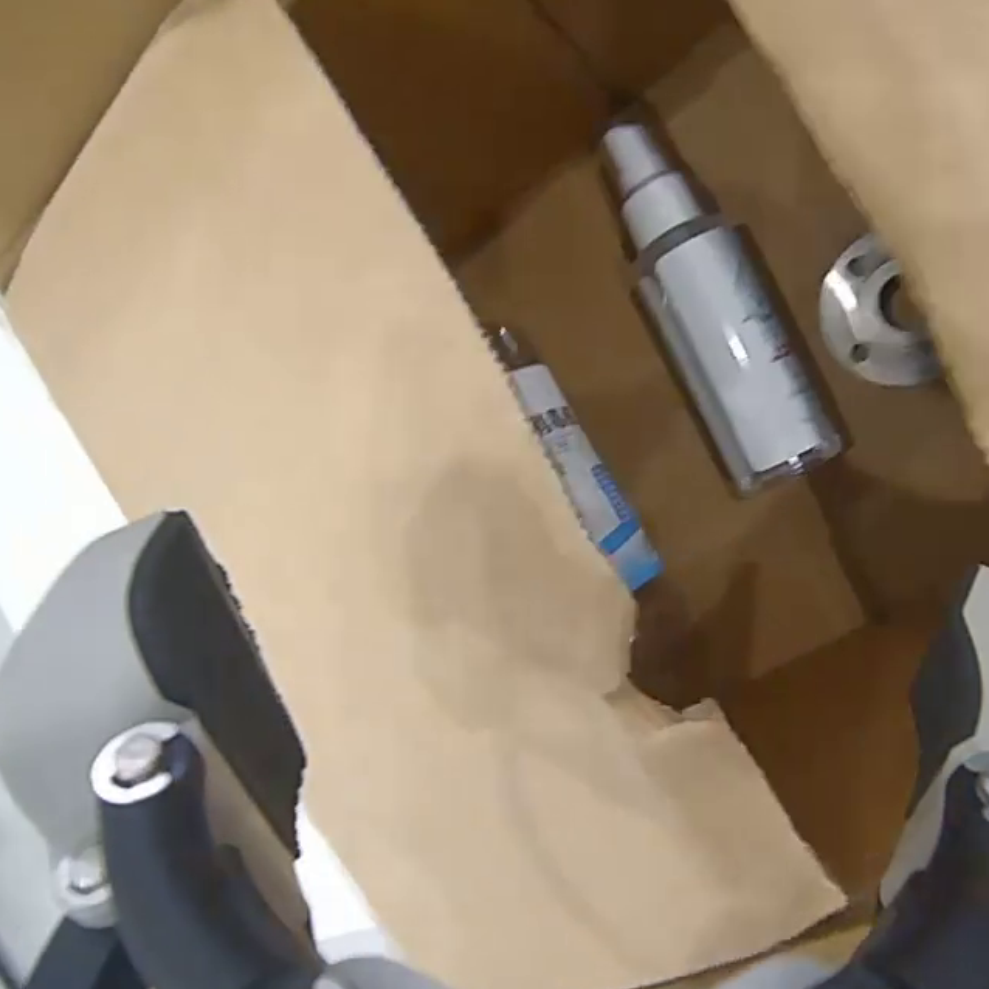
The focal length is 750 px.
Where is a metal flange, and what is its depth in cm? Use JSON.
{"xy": [868, 315], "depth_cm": 25.2}
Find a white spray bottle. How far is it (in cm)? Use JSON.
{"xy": [729, 341], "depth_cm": 25.9}
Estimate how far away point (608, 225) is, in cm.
28.7
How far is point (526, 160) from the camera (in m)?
0.265
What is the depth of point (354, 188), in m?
0.149
